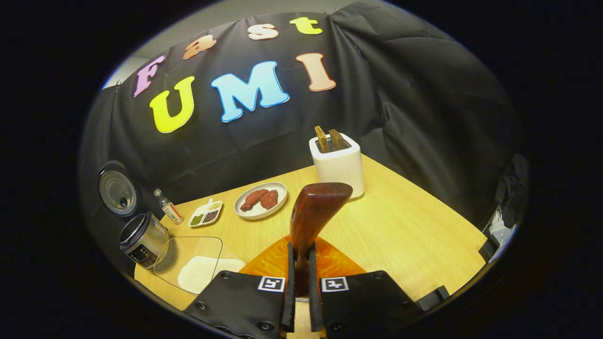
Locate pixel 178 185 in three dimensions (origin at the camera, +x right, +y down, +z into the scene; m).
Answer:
(-0.738, 0.089, 0.659)

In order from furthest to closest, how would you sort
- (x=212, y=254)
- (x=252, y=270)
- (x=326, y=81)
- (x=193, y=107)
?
1. (x=326, y=81)
2. (x=193, y=107)
3. (x=212, y=254)
4. (x=252, y=270)

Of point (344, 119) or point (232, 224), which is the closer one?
point (232, 224)

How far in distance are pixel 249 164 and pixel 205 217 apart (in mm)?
372

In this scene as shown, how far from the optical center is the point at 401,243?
0.214 metres

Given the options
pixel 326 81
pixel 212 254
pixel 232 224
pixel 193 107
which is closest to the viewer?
pixel 212 254

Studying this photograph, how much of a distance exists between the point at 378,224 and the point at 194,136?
87.1cm

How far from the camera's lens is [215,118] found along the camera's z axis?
2.013 feet

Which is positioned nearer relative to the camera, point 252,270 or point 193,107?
point 252,270

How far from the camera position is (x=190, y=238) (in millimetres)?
368

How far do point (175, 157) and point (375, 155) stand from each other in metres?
1.171

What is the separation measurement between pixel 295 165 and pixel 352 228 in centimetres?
53.9

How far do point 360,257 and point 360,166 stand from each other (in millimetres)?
239

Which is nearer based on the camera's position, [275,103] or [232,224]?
[232,224]

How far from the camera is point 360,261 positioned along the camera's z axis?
0.215 meters

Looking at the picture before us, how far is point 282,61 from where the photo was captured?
60.0 centimetres

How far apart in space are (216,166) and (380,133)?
3.142 feet

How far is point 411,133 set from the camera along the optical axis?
644 mm

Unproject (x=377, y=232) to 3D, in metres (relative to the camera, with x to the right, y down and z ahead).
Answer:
(0.158, 0.144, 0.266)

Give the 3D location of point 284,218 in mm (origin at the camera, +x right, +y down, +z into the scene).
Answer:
(-52, 145, 399)

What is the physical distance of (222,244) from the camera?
33.3 centimetres

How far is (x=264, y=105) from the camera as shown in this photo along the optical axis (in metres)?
0.660

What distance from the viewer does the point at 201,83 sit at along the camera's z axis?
525mm
